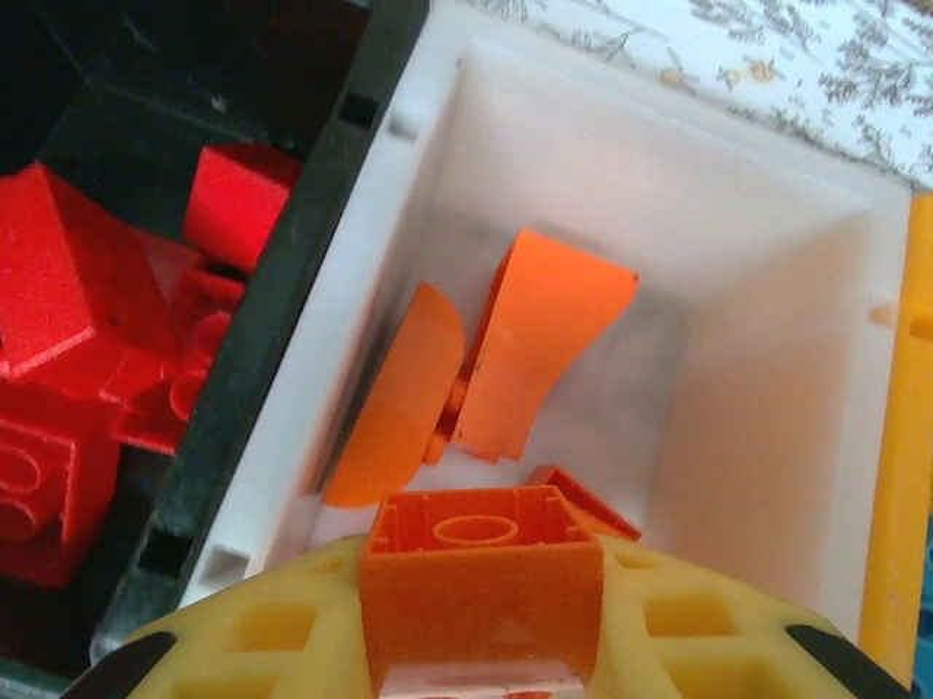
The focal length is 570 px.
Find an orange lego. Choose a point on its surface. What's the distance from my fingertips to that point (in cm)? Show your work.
Where the fingertips would meet: pixel (478, 565), depth ≈ 9.3 cm
Orange lego: pixel (493, 568), depth ≈ 7.1 cm
Ahead = object depth - fingertip depth = 7.1 - 9.3 = -2.2 cm
Right of the fingertips ≈ 0.2 cm
Down from the fingertips ≈ -0.8 cm
Distance = √(ahead² + right² + down²) = √((-2.2)² + 0.2² + (-0.8)²) = 2.3 cm
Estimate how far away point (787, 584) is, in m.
0.123
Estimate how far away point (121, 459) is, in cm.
15.9
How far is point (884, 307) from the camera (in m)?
0.129
